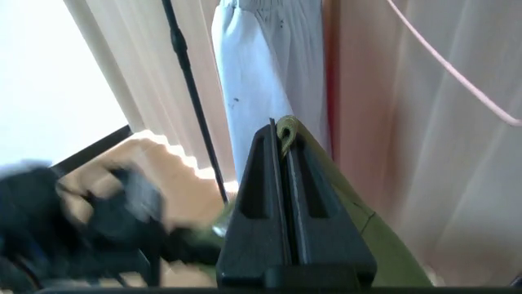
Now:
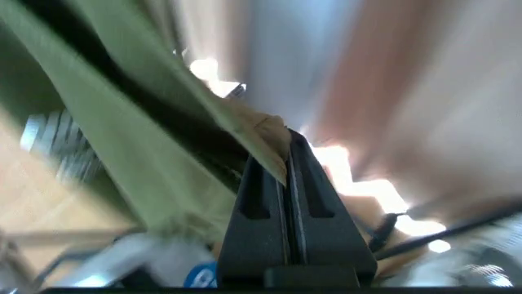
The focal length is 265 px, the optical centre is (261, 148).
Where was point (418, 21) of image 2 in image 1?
[408, 138]
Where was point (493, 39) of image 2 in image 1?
[469, 147]
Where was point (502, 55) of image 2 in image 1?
[483, 158]
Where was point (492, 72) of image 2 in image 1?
[481, 170]
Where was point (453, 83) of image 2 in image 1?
[455, 181]
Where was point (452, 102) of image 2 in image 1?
[461, 196]
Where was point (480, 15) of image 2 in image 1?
[452, 132]
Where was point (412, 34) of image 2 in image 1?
[407, 147]
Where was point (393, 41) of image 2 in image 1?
[394, 153]
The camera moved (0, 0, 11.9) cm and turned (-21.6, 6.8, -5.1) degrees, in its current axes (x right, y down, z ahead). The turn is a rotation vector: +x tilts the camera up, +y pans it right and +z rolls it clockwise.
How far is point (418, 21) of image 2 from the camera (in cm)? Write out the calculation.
Same point in image 1: (408, 138)
Lens distortion: small
Corrected for the turn = (408, 138) rotated by (21.6, -6.8, 5.1) degrees = (383, 48)
Disparity in x = 383 - 418 = -35 px
Pixels from centre = 383 - 261 = 122 px
Depth = (focal length * move right - pixels from centre * move ahead) / disparity = (265 * 0 - 122 * 11.9) / (-35) = (0 - 1451.8) / (-35) = -1451.8 / (-35) = 41.5 cm
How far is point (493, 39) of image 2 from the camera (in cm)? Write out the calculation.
Same point in image 1: (469, 147)
Lens distortion: small
Corrected for the turn = (469, 147) rotated by (21.6, -6.8, 5.1) degrees = (436, 64)
Disparity in x = 436 - 493 = -57 px
Pixels from centre = 436 - 261 = 175 px
Depth = (focal length * move right - pixels from centre * move ahead) / disparity = (265 * 0 - 175 * 11.9) / (-57) = (0 - 2082.5) / (-57) = -2082.5 / (-57) = 36.5 cm
